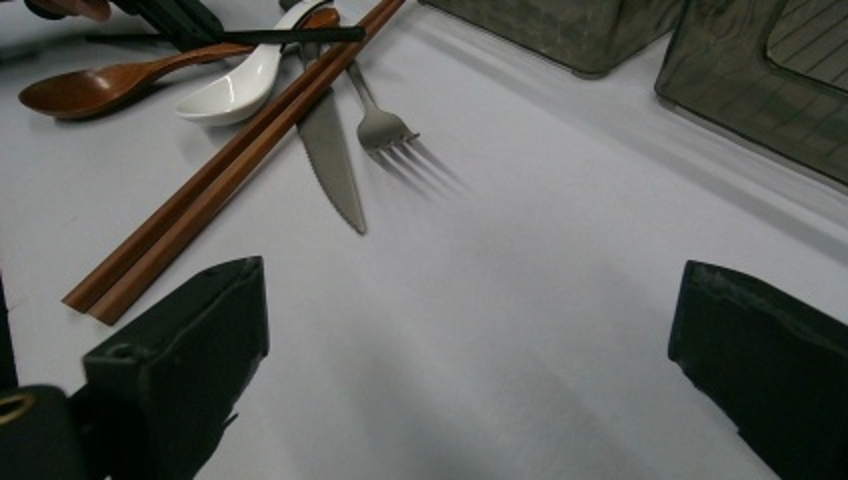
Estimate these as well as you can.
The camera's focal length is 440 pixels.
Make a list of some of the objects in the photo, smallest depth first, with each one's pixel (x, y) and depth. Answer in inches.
1. gray transparent plastic bin: [773, 75], 6.0 in
2. brown wooden chopstick: [89, 291], 6.4 in
3. brown wooden chopstick: [161, 239], 6.9 in
4. silver fork: [379, 131], 8.1 in
5. silver table knife: [321, 131], 8.3 in
6. white ceramic spoon: [239, 95], 8.8 in
7. brown wooden spoon: [81, 95], 9.7 in

